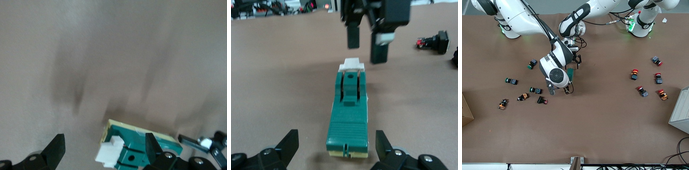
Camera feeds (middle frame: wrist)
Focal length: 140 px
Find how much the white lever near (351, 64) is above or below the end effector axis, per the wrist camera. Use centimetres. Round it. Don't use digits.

up nine centimetres

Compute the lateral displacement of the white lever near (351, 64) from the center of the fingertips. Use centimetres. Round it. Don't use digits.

right two centimetres

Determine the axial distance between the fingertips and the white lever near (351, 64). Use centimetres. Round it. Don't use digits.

five centimetres

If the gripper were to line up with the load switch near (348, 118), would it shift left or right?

right

